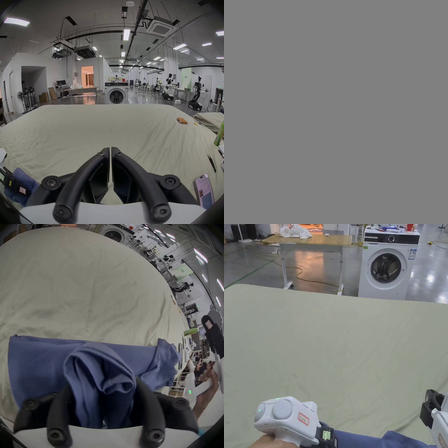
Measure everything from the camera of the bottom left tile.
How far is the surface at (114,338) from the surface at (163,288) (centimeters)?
The direct distance between the surface at (114,338) and the surface at (163,288) works out to 65.8 cm.
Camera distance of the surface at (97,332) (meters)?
In camera coordinates, the surface at (97,332) has a depth of 0.146 m.
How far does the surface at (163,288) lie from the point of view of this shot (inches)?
Along the camera's viewing axis, the surface at (163,288) is 20.0 in out.
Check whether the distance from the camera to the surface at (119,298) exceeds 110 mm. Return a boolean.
True
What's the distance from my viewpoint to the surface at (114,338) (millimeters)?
The z-distance from the camera to the surface at (114,338) is 163 mm.
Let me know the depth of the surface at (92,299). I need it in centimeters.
In this image, the depth of the surface at (92,299) is roughly 15.1 cm.
